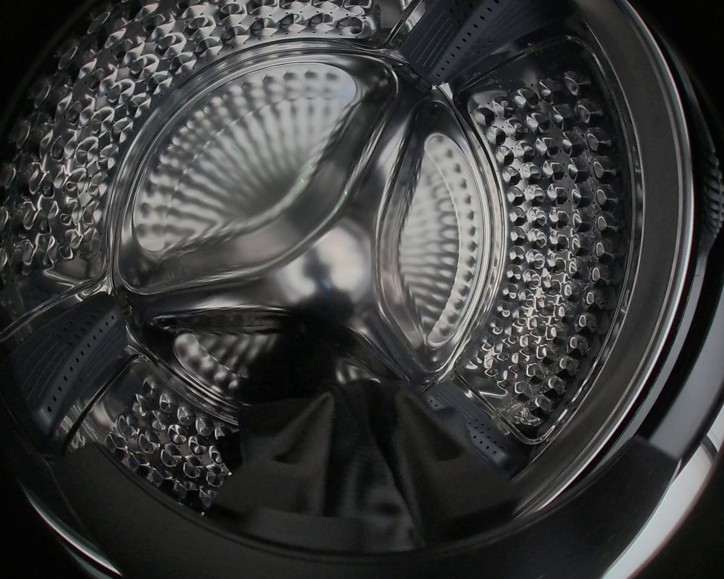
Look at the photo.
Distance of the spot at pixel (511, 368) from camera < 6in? Nope.
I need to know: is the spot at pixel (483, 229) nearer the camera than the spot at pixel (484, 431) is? Nope.
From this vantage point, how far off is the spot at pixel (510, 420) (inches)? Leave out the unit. 6.8
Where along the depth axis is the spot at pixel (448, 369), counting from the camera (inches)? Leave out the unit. 11.2
